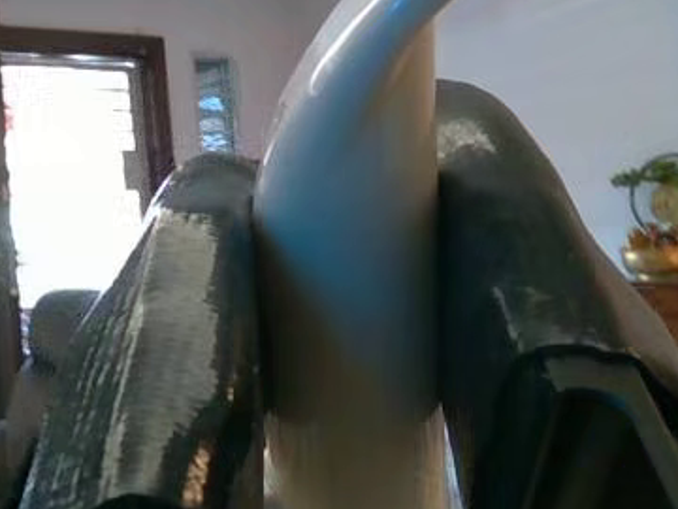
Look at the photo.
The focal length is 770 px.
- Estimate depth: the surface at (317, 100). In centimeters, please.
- 6.7 cm
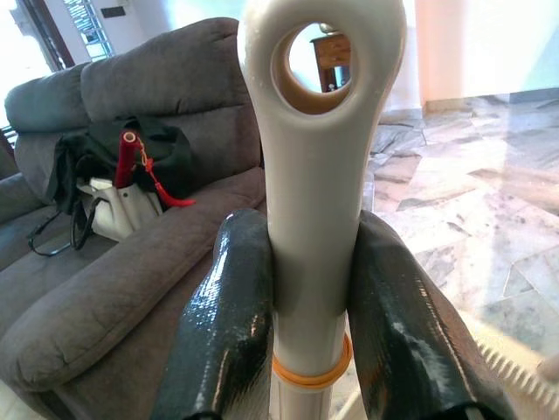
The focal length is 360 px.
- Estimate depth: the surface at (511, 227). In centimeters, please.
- 129.3 cm
